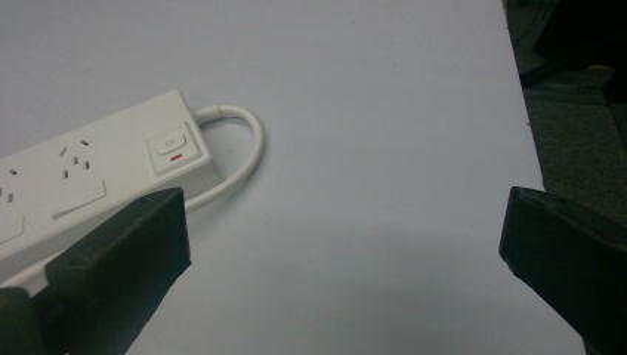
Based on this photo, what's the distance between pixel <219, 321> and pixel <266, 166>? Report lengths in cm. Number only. 9.9
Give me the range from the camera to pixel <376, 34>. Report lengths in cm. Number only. 29.9
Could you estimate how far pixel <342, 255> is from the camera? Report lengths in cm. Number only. 17.2
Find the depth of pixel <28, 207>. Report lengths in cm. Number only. 18.5
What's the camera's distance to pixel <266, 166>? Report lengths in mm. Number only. 216
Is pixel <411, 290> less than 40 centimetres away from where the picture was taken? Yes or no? yes
